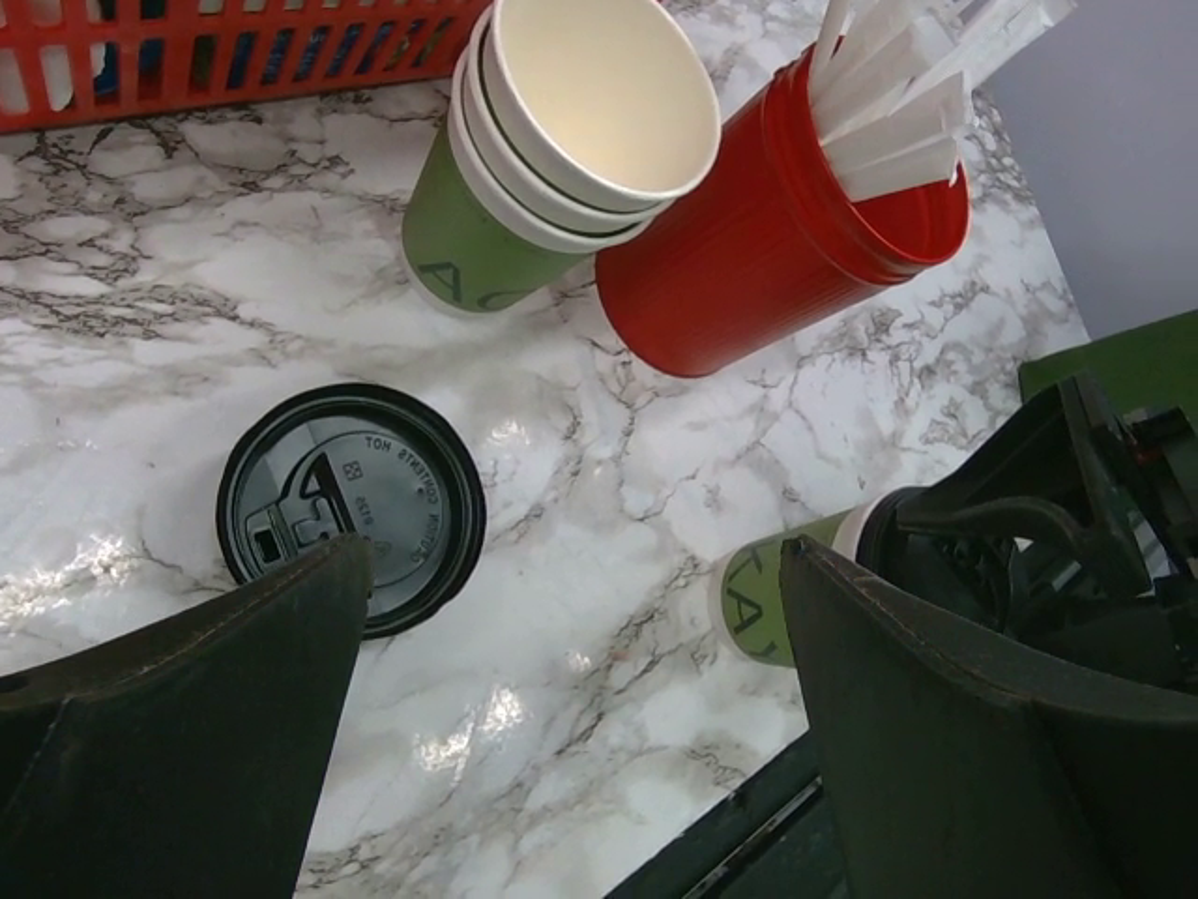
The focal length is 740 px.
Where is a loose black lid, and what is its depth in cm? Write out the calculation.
Pixel: (350, 508)
Edges: (233, 451), (478, 555)
Apparent size = sqrt((478 - 233)**2 + (555 - 451)**2) = 266 px
Real size ~ 9.3 cm
Distance = focal length * real size / apparent size = 740 * 9.3 / 266 = 25.9 cm
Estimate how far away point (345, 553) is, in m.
0.14
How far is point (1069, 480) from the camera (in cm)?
23.8
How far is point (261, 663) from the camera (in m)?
0.10
